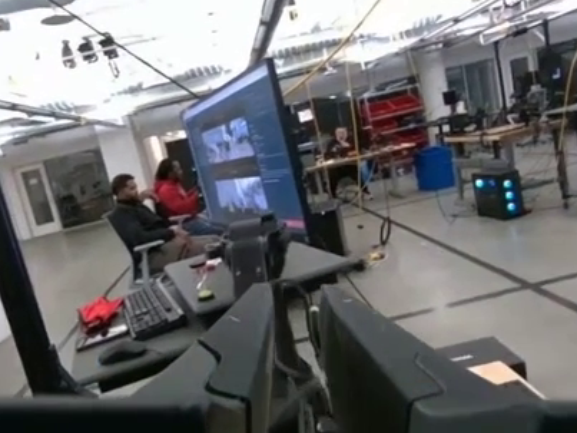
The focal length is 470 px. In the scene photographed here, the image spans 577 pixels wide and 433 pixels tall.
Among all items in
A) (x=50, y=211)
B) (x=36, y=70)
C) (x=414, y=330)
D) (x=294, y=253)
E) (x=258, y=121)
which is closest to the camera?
(x=258, y=121)

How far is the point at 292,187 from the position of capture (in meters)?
1.08

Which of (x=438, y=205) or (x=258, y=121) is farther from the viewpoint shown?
(x=438, y=205)

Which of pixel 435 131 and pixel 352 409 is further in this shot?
pixel 435 131

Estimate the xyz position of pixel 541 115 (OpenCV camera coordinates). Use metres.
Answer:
(2.695, -1.076, 5.197)

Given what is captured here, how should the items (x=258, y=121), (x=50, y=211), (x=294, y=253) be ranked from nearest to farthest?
(x=258, y=121), (x=294, y=253), (x=50, y=211)

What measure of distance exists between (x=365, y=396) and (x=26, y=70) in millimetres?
5810

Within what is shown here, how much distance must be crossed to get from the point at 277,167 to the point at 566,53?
4.95m

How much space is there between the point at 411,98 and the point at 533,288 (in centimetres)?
354.5

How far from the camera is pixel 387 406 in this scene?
6.7 cm

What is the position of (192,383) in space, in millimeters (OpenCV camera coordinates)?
(-13, 22, 61)

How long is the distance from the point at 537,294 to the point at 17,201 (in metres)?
5.38

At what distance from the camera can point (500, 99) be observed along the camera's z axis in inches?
246.23

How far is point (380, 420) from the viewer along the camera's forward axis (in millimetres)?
70

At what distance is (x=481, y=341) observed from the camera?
7.772 feet

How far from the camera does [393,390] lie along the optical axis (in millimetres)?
64

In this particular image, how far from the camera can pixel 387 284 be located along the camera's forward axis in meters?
4.00

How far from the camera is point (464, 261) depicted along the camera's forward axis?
419.2cm

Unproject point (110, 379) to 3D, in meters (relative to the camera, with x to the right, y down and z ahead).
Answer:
(-0.431, 0.394, 1.088)

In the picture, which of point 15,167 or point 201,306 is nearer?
point 201,306

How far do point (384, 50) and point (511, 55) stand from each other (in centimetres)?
163.5

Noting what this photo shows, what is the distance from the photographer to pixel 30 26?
153.22 inches

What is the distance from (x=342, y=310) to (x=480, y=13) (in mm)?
6903
